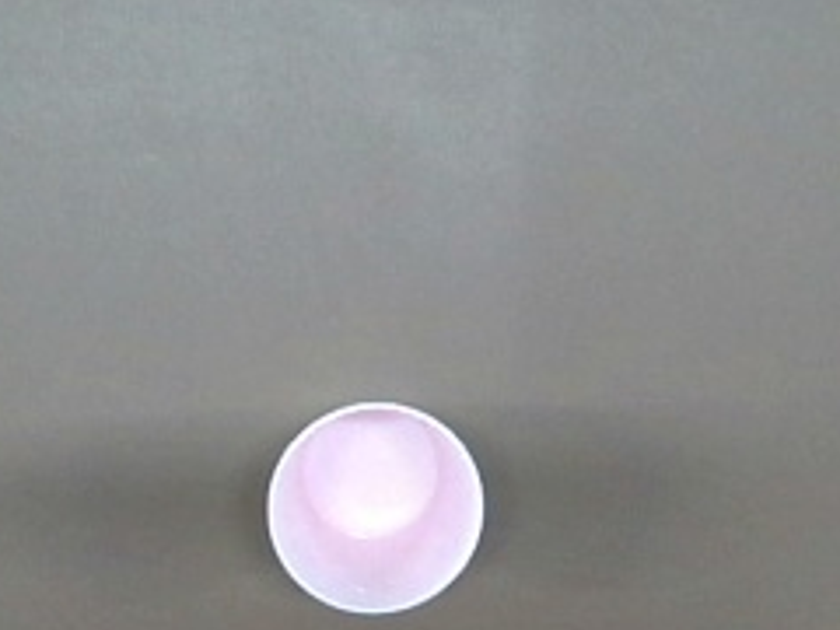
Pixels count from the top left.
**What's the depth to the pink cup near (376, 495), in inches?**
It's roughly 21.9 in from the lens.

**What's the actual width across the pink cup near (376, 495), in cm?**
Maybe 8.3 cm.

